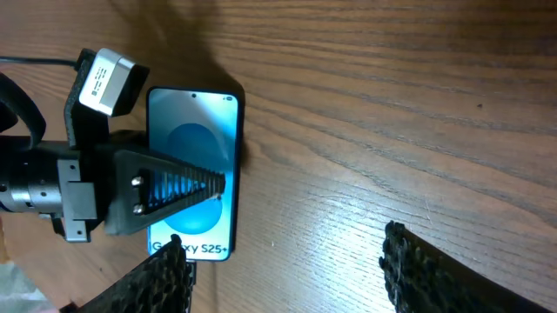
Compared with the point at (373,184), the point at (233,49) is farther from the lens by 4 cm.
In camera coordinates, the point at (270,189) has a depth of 24 cm.
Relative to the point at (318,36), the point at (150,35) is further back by 9 cm.
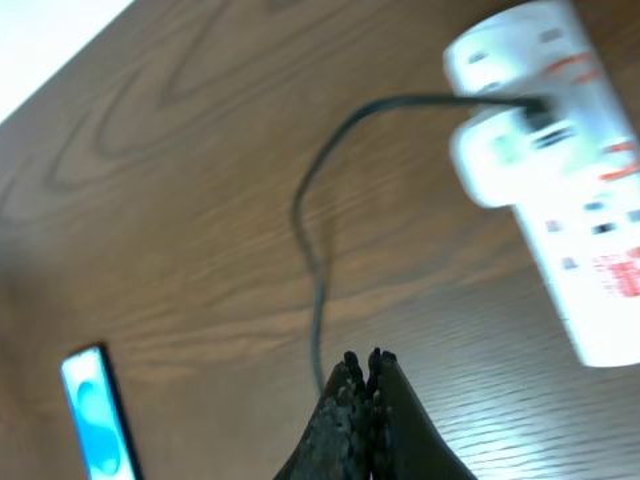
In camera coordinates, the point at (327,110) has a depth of 33 cm.
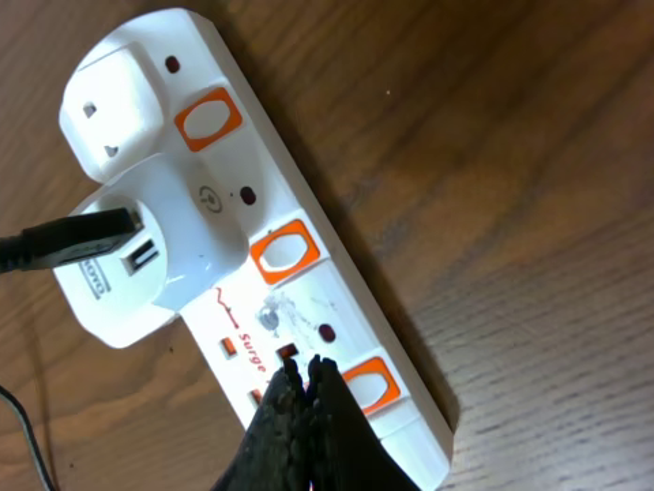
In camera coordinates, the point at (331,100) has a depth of 17 cm.
